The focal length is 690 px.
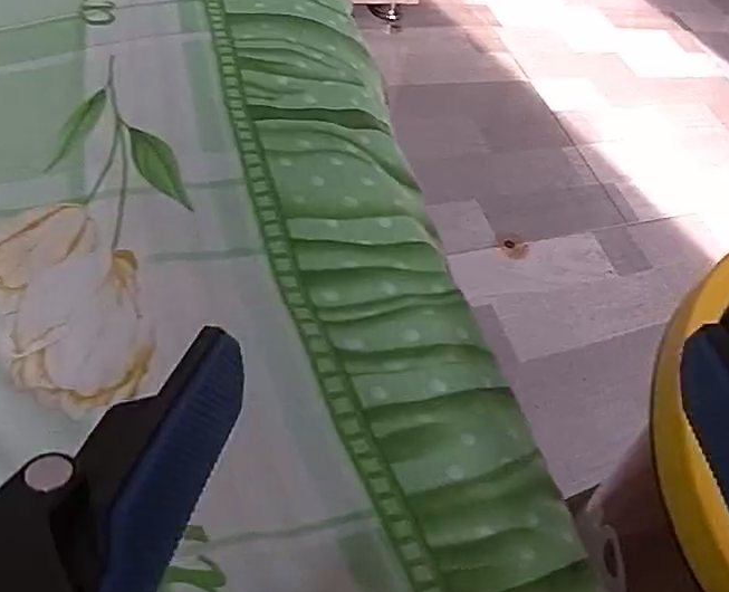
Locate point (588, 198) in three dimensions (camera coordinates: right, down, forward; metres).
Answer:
(0.386, -0.163, 1.132)

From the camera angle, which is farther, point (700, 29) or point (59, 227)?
point (700, 29)

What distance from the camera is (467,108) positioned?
1.236m

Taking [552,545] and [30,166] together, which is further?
[30,166]

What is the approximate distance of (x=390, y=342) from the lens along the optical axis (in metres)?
0.300

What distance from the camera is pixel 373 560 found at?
23.2 cm

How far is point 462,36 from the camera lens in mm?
1390

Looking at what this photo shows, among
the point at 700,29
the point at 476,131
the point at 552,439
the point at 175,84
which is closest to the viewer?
the point at 175,84

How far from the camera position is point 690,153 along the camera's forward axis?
1259mm

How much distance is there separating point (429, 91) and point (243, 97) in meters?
0.941

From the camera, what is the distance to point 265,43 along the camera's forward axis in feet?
1.315

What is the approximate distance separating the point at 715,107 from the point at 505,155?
2.009 feet

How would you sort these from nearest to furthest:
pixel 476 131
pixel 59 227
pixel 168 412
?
pixel 168 412 → pixel 59 227 → pixel 476 131

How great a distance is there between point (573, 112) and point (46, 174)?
116.1cm

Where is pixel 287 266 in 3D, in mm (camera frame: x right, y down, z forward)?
(-35, -13, 311)

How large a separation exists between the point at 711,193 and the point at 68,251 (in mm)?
1207

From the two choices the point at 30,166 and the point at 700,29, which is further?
the point at 700,29

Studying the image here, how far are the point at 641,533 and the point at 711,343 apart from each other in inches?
10.39

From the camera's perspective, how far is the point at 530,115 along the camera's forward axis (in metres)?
1.254

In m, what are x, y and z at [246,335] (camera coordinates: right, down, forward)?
(-0.049, 0.017, 0.283)

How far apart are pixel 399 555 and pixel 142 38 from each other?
1.070ft

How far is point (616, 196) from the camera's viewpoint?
1.145 m

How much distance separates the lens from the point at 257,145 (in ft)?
1.148
